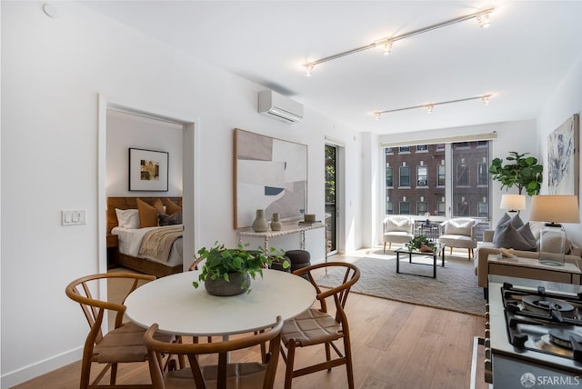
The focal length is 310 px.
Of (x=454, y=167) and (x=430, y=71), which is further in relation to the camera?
(x=454, y=167)

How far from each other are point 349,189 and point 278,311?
17.0ft

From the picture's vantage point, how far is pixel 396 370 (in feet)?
7.24

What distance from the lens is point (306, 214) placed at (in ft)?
16.0

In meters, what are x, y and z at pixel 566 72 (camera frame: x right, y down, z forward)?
(3.11, -1.38, 3.46)

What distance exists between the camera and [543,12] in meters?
2.34

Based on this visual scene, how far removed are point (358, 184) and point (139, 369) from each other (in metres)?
5.53

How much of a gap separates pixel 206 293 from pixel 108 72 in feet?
6.40

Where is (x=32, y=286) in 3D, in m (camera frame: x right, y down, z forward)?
(-1.72, 0.61, 2.04)

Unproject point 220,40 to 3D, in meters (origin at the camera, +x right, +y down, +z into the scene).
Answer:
(-0.63, -1.39, 2.77)

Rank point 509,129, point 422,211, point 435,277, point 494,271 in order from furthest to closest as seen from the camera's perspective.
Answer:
1. point 422,211
2. point 509,129
3. point 435,277
4. point 494,271

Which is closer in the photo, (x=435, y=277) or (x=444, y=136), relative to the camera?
(x=435, y=277)

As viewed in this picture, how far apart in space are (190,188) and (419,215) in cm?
563

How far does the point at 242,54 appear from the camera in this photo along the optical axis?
120 inches

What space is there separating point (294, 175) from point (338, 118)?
5.96 ft

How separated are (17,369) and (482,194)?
24.1 ft

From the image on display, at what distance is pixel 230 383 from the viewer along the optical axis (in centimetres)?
132

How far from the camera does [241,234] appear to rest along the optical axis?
11.5ft

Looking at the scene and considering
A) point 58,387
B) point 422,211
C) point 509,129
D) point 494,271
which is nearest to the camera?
point 58,387

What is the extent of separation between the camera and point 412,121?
19.4ft

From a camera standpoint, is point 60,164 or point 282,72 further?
point 282,72

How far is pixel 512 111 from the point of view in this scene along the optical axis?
5.16m

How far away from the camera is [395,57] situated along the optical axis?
3.12 meters
